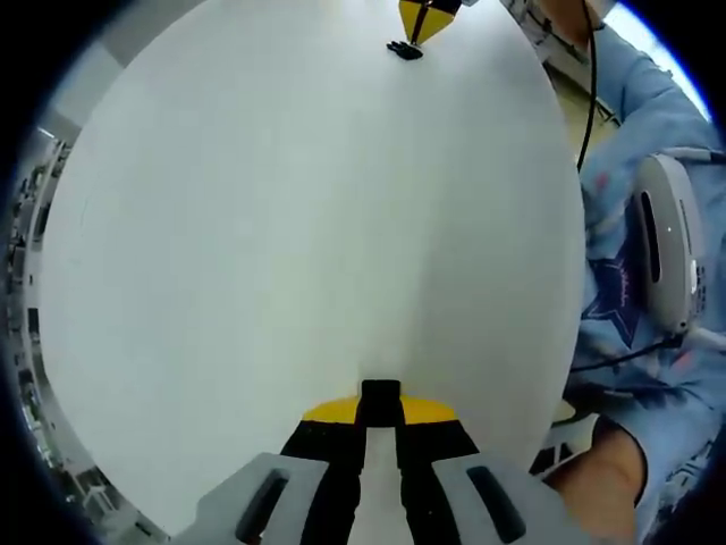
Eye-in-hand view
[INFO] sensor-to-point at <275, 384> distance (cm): 12.5
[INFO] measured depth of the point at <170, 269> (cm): 12.6
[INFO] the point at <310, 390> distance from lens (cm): 12.6
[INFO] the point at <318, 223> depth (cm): 13.0
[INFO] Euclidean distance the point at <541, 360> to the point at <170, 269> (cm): 26.9
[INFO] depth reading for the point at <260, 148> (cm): 13.1
